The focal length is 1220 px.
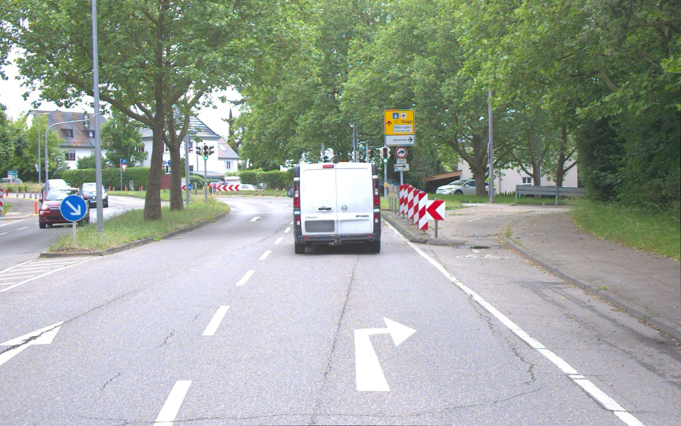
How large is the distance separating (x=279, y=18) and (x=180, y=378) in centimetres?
2931

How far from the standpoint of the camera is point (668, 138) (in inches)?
1325

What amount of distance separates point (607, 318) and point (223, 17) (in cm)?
2471

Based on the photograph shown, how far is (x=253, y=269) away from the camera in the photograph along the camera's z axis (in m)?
21.5

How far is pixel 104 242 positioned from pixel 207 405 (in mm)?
19530

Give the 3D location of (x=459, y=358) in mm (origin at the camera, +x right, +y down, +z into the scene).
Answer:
(1079, 1322, 10823)

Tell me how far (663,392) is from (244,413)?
10.7 feet

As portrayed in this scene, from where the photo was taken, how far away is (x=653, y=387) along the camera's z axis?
9.44 m

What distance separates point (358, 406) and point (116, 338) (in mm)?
4540

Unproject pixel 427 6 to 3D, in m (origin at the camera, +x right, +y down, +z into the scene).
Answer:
(5.82, -13.04, 79.15)

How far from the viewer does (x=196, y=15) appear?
45.1 metres

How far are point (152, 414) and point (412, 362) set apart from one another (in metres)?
2.94

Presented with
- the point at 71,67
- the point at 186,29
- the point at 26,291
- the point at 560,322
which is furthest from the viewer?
the point at 186,29

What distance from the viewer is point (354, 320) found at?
13.7 m

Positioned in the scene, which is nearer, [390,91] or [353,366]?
[353,366]

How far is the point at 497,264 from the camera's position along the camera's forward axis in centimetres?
2275

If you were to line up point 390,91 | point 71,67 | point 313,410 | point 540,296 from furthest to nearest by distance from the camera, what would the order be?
point 390,91
point 71,67
point 540,296
point 313,410

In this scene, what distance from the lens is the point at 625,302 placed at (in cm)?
1541

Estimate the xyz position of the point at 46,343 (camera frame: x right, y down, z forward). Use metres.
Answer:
(-2.90, 1.32, 12.08)

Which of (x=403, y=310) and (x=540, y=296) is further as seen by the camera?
(x=540, y=296)

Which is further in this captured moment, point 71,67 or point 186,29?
point 186,29

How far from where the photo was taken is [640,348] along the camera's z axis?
11.7 m

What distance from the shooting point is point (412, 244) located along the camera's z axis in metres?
28.6
